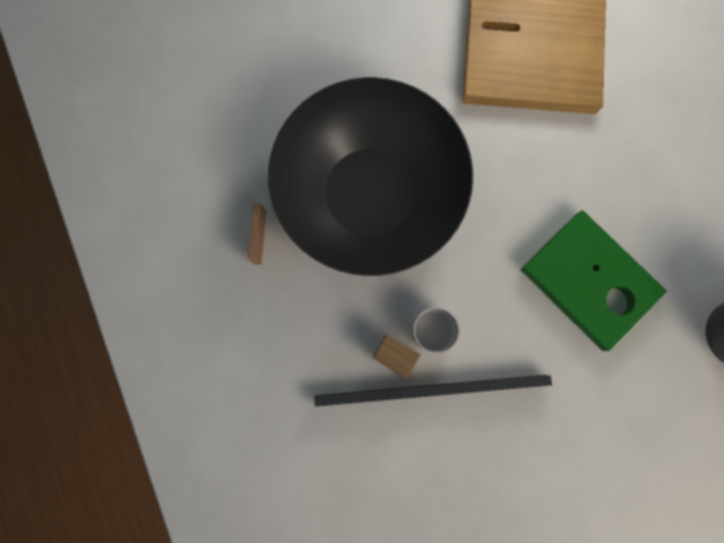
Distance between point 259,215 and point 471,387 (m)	0.265
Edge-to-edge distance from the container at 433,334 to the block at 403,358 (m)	0.005
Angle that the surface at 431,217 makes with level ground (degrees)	41
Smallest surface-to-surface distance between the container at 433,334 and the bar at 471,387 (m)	0.031
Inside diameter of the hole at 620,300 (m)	0.029
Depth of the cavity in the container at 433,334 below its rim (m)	0.032
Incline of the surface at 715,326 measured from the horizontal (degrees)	85
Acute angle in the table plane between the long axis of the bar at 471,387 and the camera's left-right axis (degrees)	5
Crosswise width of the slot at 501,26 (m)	0.010
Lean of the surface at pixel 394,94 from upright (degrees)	24
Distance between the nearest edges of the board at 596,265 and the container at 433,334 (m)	0.090
